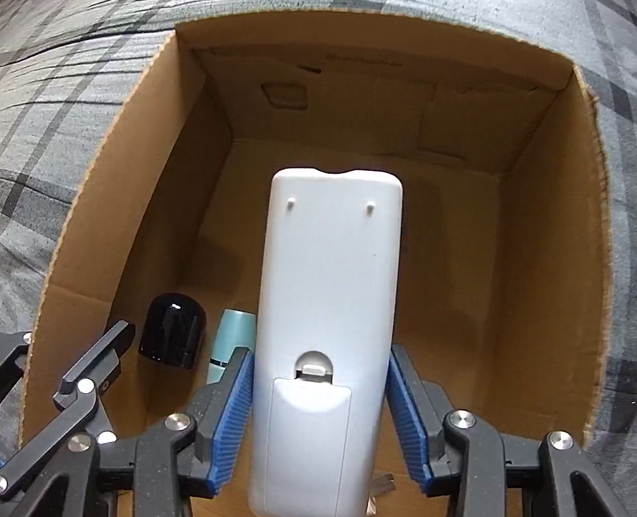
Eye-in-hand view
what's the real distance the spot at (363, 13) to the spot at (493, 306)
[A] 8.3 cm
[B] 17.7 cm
B
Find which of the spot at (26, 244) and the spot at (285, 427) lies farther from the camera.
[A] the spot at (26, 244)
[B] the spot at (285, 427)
A
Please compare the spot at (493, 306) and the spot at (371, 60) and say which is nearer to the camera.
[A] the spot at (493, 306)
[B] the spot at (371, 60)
B
